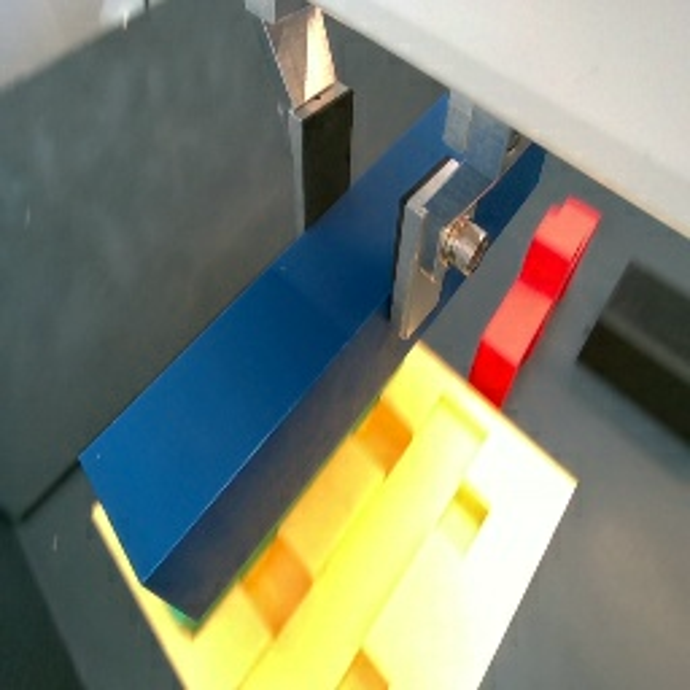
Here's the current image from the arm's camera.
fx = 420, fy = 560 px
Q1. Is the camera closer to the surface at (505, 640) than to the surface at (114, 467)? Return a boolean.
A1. false

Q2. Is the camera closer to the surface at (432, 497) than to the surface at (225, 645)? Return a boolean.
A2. false

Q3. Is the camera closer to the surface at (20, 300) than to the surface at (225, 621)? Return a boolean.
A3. false

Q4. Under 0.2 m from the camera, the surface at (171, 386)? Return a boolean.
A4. true

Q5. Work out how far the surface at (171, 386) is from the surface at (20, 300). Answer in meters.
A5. 0.280

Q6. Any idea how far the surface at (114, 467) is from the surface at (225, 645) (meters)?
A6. 0.161

